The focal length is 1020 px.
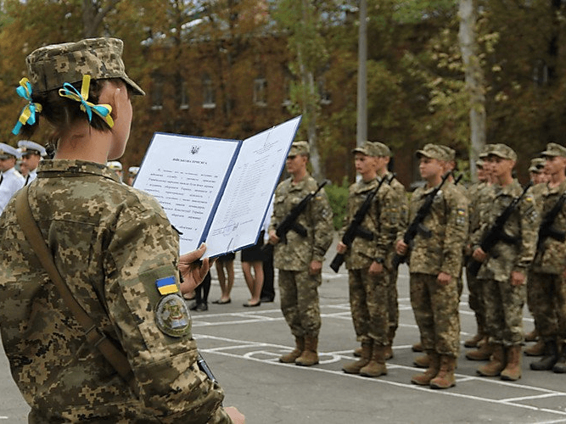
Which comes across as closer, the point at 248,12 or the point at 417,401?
the point at 417,401

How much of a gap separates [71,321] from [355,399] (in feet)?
19.6

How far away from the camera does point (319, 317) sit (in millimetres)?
10063

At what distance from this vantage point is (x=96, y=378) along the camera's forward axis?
256 centimetres

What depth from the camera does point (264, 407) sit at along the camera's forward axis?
789 centimetres

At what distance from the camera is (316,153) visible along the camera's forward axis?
37.6 m

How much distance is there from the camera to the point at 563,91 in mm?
38147

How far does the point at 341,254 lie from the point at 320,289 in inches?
280

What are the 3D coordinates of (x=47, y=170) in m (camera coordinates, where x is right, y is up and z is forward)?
(-0.62, 0.11, 2.67)

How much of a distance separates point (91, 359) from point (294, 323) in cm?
763

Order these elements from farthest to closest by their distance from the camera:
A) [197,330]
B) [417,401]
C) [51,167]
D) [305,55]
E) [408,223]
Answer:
[305,55]
[197,330]
[408,223]
[417,401]
[51,167]

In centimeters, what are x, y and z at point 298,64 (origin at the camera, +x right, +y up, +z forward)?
(56, 540, 3719)

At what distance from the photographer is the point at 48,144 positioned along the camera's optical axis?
2.79 metres

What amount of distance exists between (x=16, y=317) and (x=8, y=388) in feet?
20.0

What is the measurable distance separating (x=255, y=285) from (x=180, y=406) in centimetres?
1255

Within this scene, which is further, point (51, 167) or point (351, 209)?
point (351, 209)

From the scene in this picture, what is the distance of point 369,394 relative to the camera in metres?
8.55

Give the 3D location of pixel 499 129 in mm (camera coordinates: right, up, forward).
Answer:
(8557, 3272, 40362)

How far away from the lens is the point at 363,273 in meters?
9.72

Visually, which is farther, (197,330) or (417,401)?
(197,330)

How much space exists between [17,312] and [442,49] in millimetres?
39640

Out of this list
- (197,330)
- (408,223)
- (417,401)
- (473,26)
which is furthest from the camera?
(473,26)

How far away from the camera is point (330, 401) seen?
8227mm
